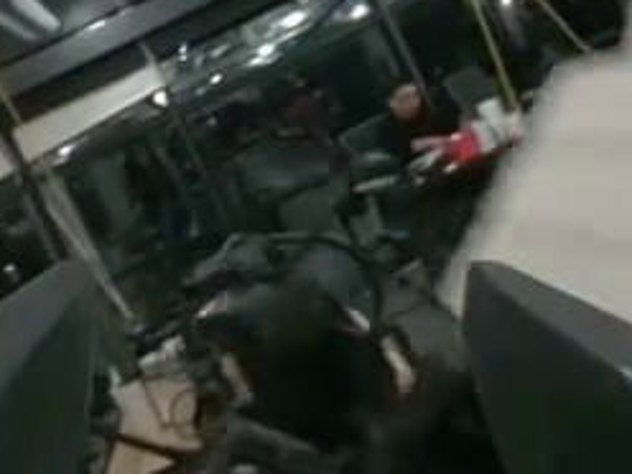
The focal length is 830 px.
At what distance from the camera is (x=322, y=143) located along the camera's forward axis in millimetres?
5130

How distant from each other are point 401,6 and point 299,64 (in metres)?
0.713

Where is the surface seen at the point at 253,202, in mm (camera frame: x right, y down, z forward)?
(-398, -220, 5149)

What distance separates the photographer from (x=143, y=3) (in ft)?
16.392

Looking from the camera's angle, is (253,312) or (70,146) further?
(70,146)

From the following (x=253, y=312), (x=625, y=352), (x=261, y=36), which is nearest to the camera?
(x=625, y=352)

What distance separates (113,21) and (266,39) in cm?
96.9

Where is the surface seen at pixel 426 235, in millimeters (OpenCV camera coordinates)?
(643, -19, 5070)

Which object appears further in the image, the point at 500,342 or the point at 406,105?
the point at 406,105

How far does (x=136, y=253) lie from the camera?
5075mm

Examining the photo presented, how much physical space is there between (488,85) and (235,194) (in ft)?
5.478

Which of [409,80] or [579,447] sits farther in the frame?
[409,80]

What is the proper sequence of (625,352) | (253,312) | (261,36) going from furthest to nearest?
(261,36)
(253,312)
(625,352)

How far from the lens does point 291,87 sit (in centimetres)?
507.9

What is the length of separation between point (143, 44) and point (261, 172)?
1.088 meters

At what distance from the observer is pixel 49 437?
8.4 cm

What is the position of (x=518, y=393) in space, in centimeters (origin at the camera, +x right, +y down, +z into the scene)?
(2.2, 1.7, 9.7)

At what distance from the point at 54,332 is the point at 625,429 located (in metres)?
0.054

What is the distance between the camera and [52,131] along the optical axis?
16.610 ft

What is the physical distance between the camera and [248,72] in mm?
5059

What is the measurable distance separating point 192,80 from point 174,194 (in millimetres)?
724

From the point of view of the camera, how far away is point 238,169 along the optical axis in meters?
5.123

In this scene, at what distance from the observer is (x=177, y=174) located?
5.112 m
